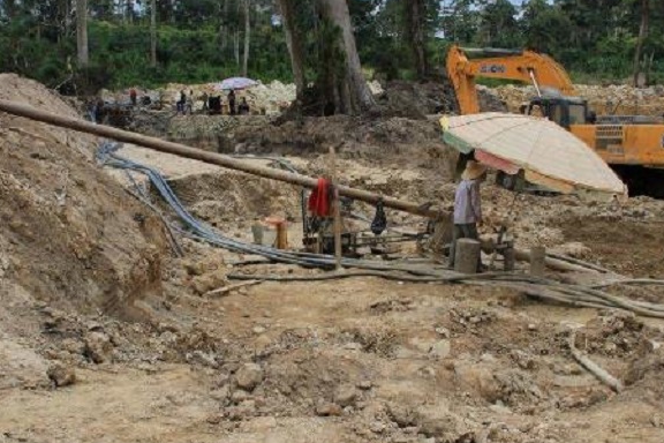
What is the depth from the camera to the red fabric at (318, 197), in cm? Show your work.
Edge pixels: (322, 177), (317, 217)
Real span parallel to the image plane ~ 39.9 cm
Span in pixels = sqrt((322 - 317)**2 + (217 - 177)**2) = 40 px
Focal length ~ 940 px
Depth = focal length * real span / span in pixels = 940 * 39.9 / 40 = 937.6 cm
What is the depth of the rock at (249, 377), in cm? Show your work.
Edge pixels: (234, 377), (263, 377)
Real span parallel to the image plane ~ 17.4 cm
Span in pixels = 263 - 234 = 29 px
Depth = focal length * real span / span in pixels = 940 * 17.4 / 29 = 564.0 cm
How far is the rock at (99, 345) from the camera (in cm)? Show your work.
Edge pixels: (97, 331), (98, 363)
Real span parallel to the image plane ~ 20.5 cm
Span in pixels = sqrt((98 - 97)**2 + (363 - 331)**2) = 32 px
Depth = focal length * real span / span in pixels = 940 * 20.5 / 32 = 602.2 cm
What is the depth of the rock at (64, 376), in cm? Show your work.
Edge pixels: (47, 375), (76, 375)
Real span parallel to the image plane ~ 16.3 cm
Span in pixels = 76 - 47 = 29 px
Depth = focal length * real span / span in pixels = 940 * 16.3 / 29 = 528.3 cm
